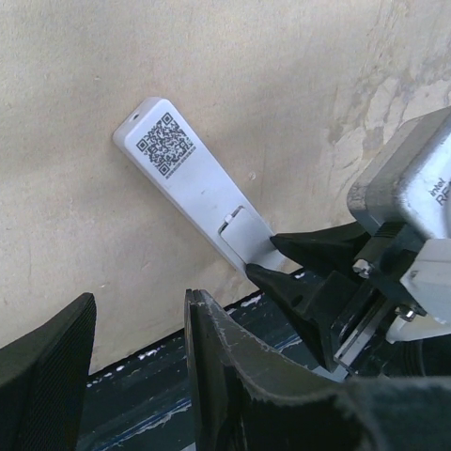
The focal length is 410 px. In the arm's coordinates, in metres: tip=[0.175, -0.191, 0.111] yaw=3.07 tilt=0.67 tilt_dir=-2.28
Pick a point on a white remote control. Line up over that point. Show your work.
White remote control: at (156, 138)
Where the gripper would land: (76, 219)
Gap right in the image ≈ 0.041 m
Gap up in the image ≈ 0.047 m
Image right, in the arm's axes = (cos(yaw), sin(yaw)) = (cos(3.07), sin(3.07)) = (-0.997, 0.072)
Image up, in the arm's axes = (-sin(yaw), cos(yaw)) = (-0.072, -0.997)
Move = gap right * image right + gap up * image up = 0.041 * (-0.997, 0.072) + 0.047 * (-0.072, -0.997) = (-0.044, -0.044) m
Target = tip + move = (0.175, -0.191) + (-0.044, -0.044) = (0.131, -0.235) m
Length of the move = sqrt((-0.044)^2 + (-0.044)^2) = 0.062 m
Lined up before moving (within 0.02 m)? 0.062 >= 0.02, so no
